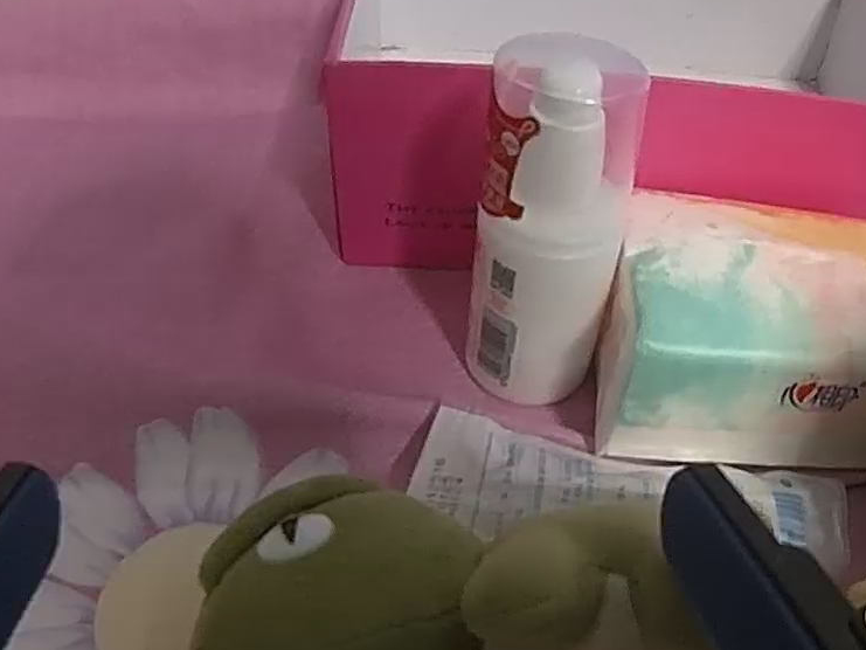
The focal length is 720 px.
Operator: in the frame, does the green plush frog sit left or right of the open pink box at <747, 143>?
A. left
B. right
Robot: A. left
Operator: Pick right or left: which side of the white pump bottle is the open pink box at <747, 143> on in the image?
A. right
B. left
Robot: A. right
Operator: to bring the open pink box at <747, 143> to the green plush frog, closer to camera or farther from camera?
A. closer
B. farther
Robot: A. closer
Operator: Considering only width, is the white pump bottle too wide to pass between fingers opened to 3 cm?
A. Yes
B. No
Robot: A. Yes
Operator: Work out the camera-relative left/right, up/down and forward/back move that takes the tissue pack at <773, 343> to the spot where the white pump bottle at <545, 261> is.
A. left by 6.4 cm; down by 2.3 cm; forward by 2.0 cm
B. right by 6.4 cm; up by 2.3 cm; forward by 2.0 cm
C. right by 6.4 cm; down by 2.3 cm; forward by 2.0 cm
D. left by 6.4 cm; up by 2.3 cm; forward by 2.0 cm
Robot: D. left by 6.4 cm; up by 2.3 cm; forward by 2.0 cm
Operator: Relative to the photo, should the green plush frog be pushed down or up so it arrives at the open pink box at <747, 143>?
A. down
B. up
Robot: B. up
